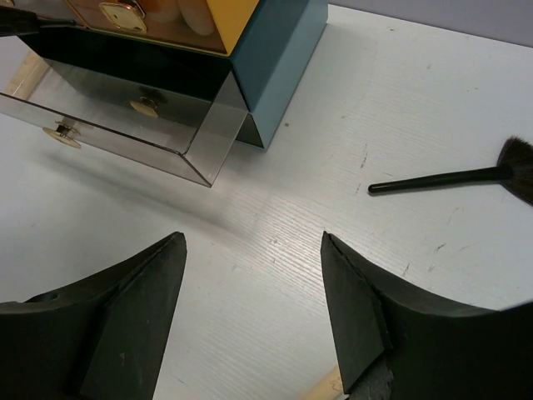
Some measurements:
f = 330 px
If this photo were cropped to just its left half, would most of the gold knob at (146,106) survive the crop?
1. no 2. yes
2
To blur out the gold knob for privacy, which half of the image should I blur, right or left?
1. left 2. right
1
